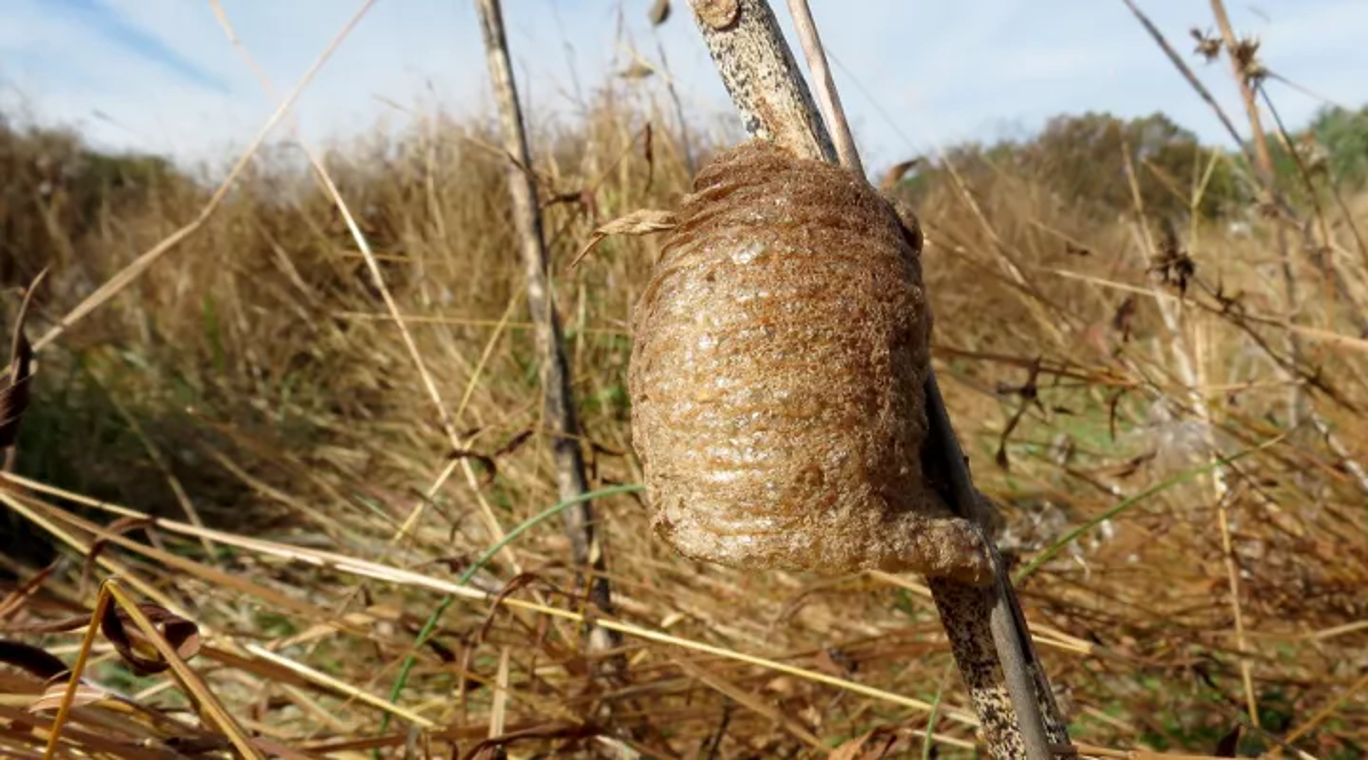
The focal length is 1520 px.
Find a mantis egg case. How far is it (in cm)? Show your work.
Location: (789, 377)
Endpoints: (743, 145), (831, 570)
Apparent span = √((831 - 743)² + (570 - 145)²) = 434 px
Real span ≈ 2.9 cm
Depth = focal length × real span / apparent span = 1520 × 2.9 / 434 = 10.2 cm
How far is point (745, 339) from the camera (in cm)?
10.0
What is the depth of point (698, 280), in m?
0.103
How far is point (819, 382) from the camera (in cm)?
10.0
